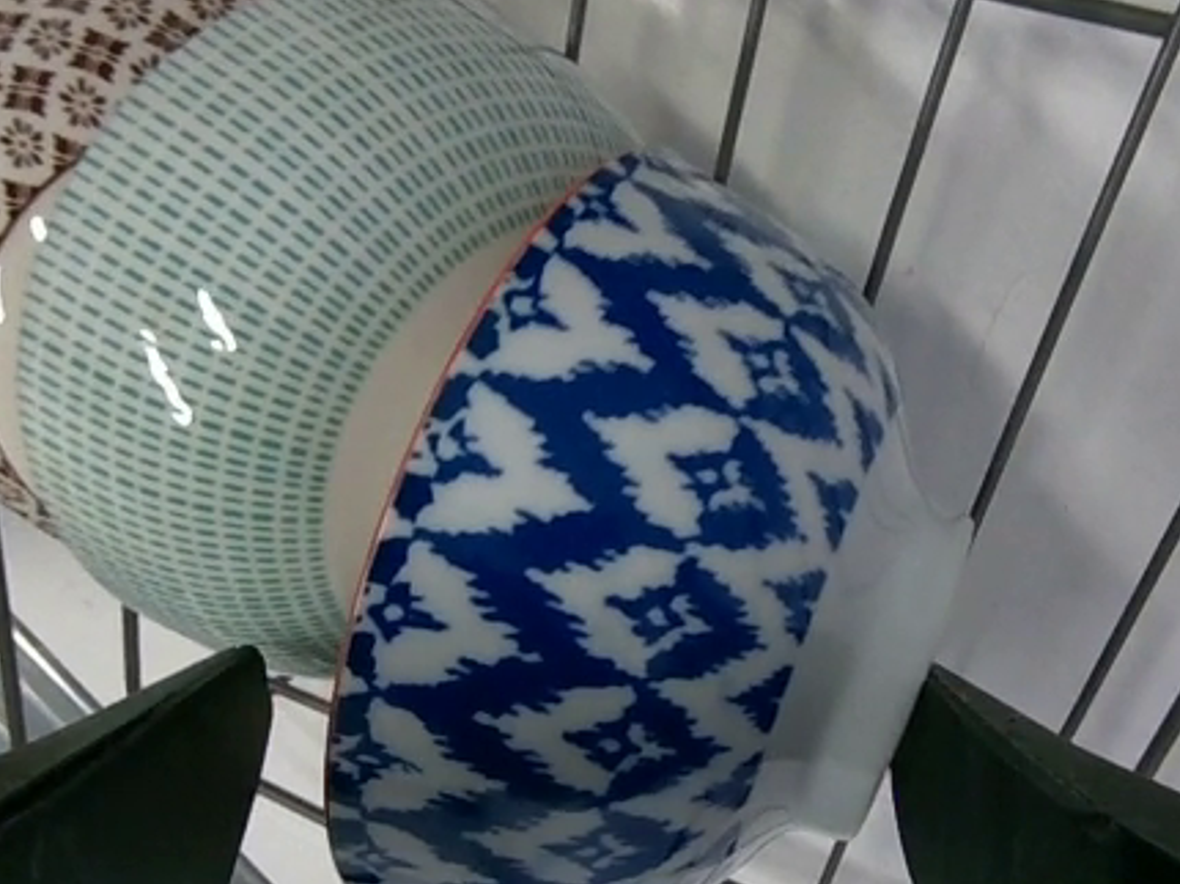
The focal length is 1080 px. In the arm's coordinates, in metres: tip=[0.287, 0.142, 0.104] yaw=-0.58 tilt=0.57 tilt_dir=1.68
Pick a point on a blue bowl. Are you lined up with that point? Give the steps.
Blue bowl: at (657, 426)
Going straight down, the gripper lands at: (569, 677)
Gap right in the picture ≈ 0.018 m
Gap up in the picture ≈ 0.045 m
Picture right, in the arm's axes = (cos(yaw), sin(yaw)) = (cos(-0.58), sin(-0.58)) = (0.836, -0.548)
Picture up, in the arm's axes = (-sin(yaw), cos(yaw)) = (0.548, 0.836)
Move = gap right × picture right + gap up × picture up = 0.018 × (0.836, -0.548) + 0.045 × (0.548, 0.836) = (0.040, 0.028) m
New position = tip + move = (0.287, 0.142) + (0.040, 0.028) = (0.327, 0.170) m
Length of the move = √(0.040² + 0.028²) = 0.049 m
Lined up (within 0.02 m)? 0.049 ≥ 0.02, so no
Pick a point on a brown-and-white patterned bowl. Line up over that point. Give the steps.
Brown-and-white patterned bowl: at (4, 75)
Going straight down, the gripper lands at: (569, 677)
Gap right in the picture ≈ -0.080 m
Gap up in the picture ≈ 0.077 m
Picture right, in the arm's axes = (cos(yaw), sin(yaw)) = (cos(-0.58), sin(-0.58)) = (0.836, -0.548)
Picture up, in the arm's axes = (-sin(yaw), cos(yaw)) = (0.548, 0.836)
Move = gap right × picture right + gap up × picture up = -0.080 × (0.836, -0.548) + 0.077 × (0.548, 0.836) = (-0.025, 0.108) m
New position = tip + move = (0.287, 0.142) + (-0.025, 0.108) = (0.262, 0.250) m
Length of the move = √((-0.025)² + 0.108²) = 0.111 m
Lined up to begin with (within 0.02 m)? 0.111 ≥ 0.02, so no
